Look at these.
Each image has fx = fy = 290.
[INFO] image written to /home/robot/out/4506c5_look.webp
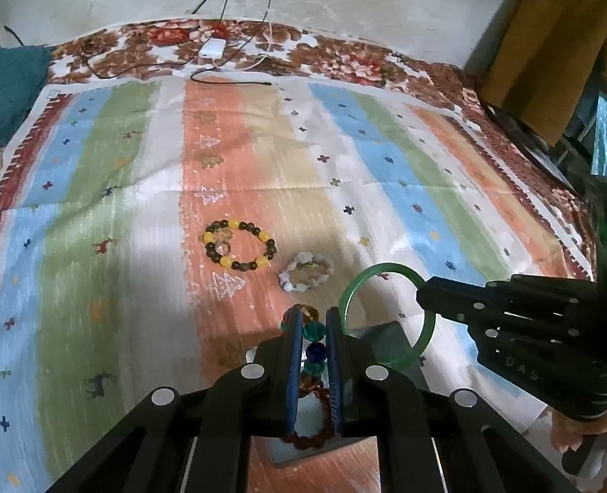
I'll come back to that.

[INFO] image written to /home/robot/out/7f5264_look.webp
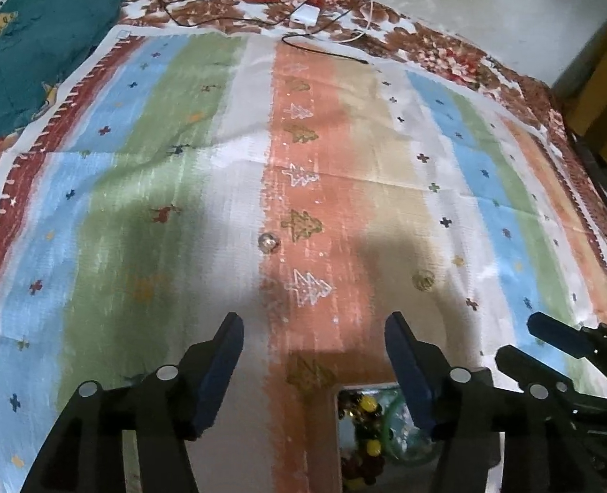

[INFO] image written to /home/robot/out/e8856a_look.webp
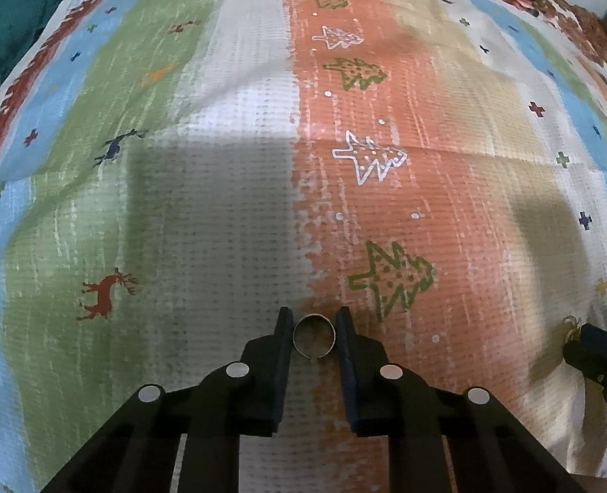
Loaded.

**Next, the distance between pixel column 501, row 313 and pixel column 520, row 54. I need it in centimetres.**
35.2

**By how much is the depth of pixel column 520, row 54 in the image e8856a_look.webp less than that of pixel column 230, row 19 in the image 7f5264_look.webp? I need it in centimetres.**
29.5

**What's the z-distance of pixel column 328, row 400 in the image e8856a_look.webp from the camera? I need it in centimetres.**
10.9

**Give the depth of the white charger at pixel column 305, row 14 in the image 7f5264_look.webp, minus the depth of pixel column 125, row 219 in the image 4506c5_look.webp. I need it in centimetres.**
28.9

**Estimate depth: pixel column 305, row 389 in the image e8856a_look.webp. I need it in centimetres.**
11.0

